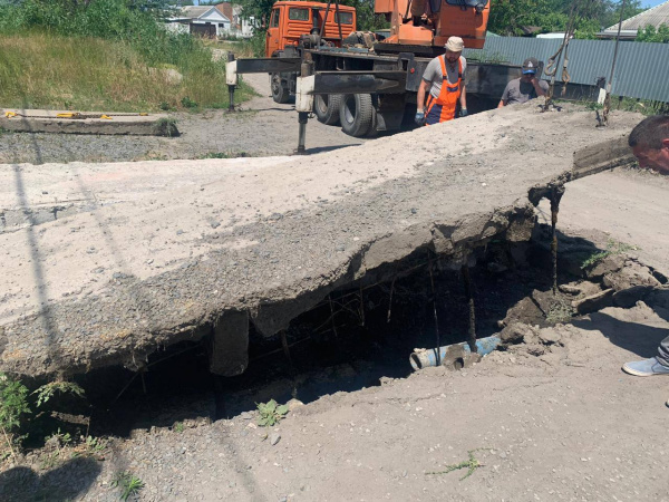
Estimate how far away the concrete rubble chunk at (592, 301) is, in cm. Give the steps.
Edge pixels: (572, 308), (614, 292)
True span ≈ 39.7 cm
Span in the image = sqrt((614 - 572)^2 + (308 - 292)^2) = 45 px
Focal length ≈ 530 px
Distance from the camera = focal length * true span / span in the image = 530 * 39.7 / 45 = 467.6 cm
